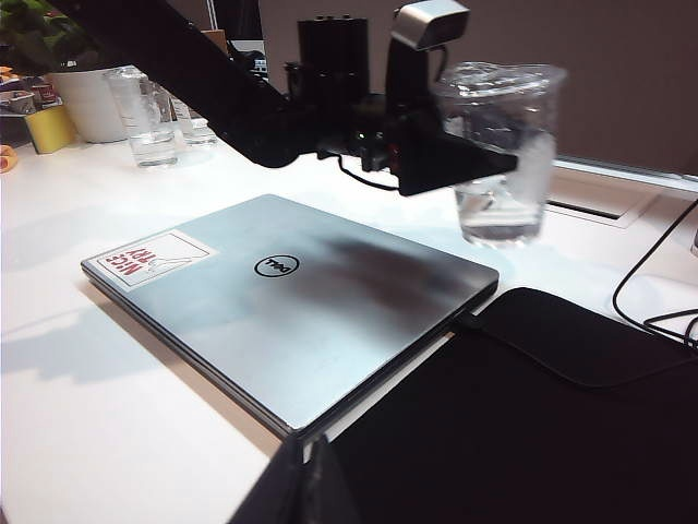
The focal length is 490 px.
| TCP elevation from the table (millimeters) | 152 |
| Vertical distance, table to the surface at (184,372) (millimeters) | 0 |
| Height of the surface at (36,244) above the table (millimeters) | 0 |
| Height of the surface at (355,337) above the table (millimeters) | 19 |
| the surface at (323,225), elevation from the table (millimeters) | 20 |
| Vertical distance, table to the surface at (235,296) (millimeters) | 19 |
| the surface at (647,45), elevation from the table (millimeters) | 163 |
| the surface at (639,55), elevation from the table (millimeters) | 151 |
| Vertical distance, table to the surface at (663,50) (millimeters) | 158 |
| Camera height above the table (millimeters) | 229 |
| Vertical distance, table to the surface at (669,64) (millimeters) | 144 |
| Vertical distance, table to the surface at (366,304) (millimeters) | 19 |
